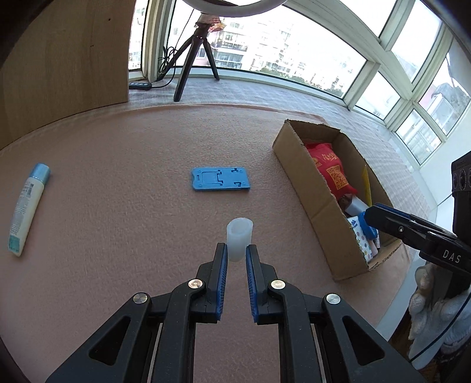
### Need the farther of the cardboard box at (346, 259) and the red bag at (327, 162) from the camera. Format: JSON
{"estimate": "red bag"}

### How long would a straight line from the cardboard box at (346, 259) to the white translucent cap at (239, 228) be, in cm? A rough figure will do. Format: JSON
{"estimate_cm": 16}

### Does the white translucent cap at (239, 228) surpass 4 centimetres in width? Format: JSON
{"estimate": false}

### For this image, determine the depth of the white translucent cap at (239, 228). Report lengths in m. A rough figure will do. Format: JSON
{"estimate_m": 0.12}

